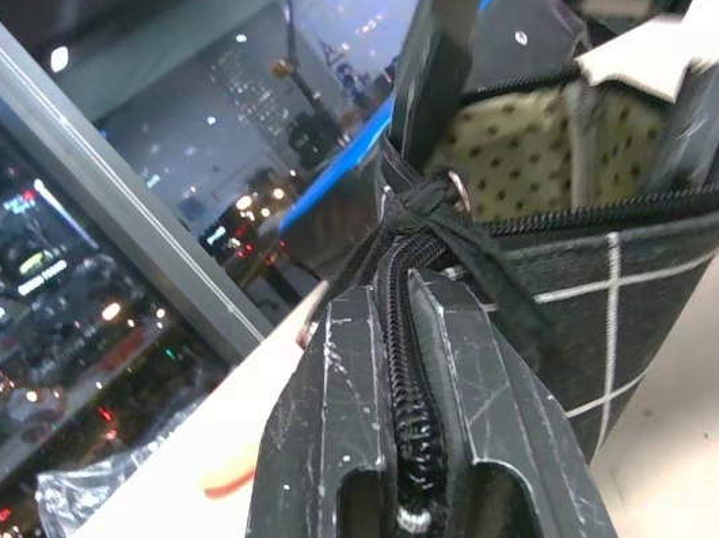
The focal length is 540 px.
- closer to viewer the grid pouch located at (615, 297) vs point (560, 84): The grid pouch located at (615, 297)
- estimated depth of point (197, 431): 55.4 cm
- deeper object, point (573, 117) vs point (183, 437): Point (183, 437)
